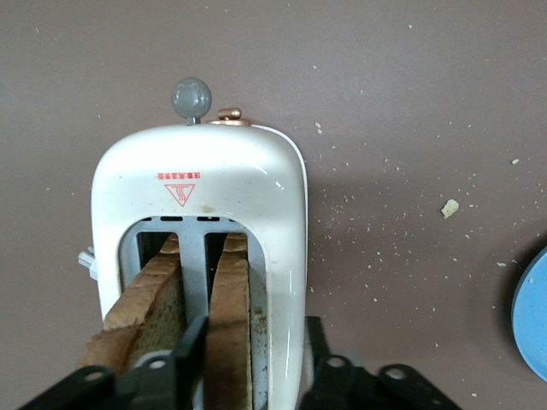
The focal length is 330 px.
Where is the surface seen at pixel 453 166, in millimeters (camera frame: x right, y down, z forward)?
(175, -42, 326)

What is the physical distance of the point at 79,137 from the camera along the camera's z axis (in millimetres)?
345

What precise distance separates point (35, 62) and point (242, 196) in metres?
0.304

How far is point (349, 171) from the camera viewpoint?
0.334m

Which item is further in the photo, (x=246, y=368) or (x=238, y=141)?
(x=238, y=141)

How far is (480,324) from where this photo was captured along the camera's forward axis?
1.179 feet

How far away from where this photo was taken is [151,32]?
31.8 centimetres

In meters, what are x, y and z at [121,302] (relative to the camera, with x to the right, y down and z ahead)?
(-0.078, 0.048, 0.166)

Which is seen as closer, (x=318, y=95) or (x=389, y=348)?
(x=318, y=95)

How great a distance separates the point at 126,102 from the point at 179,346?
11.17 inches

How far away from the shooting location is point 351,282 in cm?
36.0

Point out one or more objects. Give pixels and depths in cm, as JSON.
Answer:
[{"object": "slices", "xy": [229, 325], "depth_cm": 14.7}]

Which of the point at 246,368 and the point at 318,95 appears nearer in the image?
the point at 246,368

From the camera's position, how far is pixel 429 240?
344 millimetres

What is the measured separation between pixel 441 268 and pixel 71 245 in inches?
16.10

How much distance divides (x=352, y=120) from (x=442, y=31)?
11.2cm

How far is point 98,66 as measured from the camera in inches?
12.92

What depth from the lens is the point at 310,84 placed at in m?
0.319
